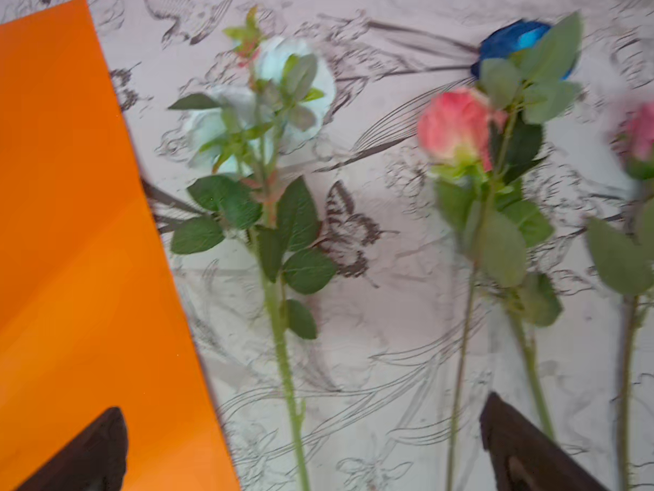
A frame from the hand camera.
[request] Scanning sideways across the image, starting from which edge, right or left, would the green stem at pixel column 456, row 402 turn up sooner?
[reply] Right
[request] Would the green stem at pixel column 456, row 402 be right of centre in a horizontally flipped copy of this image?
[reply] No
